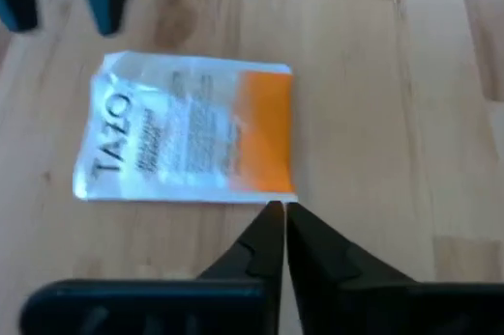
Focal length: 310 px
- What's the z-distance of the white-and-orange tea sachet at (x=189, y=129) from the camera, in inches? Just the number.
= 5
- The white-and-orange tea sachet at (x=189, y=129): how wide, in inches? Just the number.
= 3
